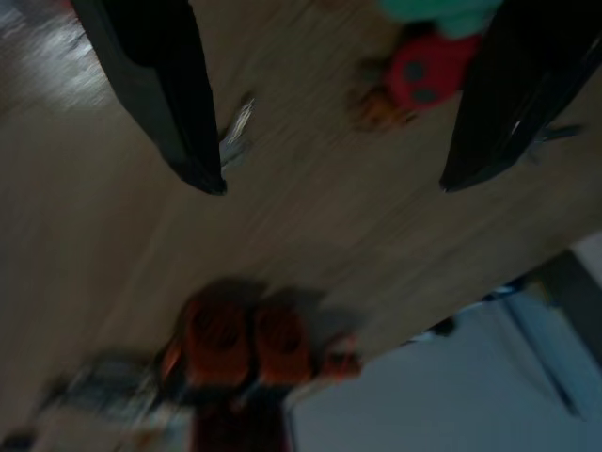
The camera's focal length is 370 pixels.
### Is the spot at x=44, y=136 less than 10 centimetres from the camera? Return a boolean.
False

### Is the spot at x=542, y=152 less than 66 centimetres from the camera? Return a boolean.
True

### Is the spot at x=368, y=230 less than 80 centimetres from the camera? Return a boolean.
True

